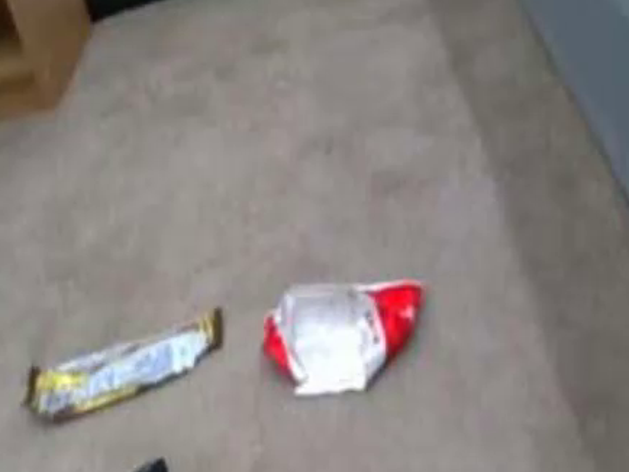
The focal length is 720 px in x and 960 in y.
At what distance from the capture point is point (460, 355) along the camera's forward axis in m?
0.647

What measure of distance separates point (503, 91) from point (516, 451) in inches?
19.24

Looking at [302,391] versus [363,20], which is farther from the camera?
[363,20]

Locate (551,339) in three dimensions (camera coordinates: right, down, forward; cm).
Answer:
(21.6, 7.0, 62.6)

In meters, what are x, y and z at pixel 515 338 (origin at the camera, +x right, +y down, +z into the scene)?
(0.186, 0.071, 0.642)

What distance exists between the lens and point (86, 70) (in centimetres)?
137.2

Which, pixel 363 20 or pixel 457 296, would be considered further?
pixel 363 20

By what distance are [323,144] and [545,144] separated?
29.5cm

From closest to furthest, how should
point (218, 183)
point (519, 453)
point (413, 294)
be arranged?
point (519, 453)
point (413, 294)
point (218, 183)

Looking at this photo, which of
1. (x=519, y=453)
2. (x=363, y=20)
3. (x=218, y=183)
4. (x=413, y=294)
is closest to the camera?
(x=519, y=453)

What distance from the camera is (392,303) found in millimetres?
684

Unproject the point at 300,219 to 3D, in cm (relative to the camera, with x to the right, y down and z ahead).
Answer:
(-1.4, -1.4, 86.9)

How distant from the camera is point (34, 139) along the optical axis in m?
1.219

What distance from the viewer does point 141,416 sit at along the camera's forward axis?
0.706 metres

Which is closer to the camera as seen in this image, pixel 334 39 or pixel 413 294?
pixel 413 294

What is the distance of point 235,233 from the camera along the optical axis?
88.1 centimetres

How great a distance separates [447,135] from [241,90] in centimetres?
37.4

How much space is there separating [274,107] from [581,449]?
661 millimetres

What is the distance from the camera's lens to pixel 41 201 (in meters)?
1.065

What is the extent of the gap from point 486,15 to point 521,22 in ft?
0.211

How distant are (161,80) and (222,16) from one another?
0.192m

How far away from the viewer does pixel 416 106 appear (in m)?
0.983

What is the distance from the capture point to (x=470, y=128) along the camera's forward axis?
2.981 ft
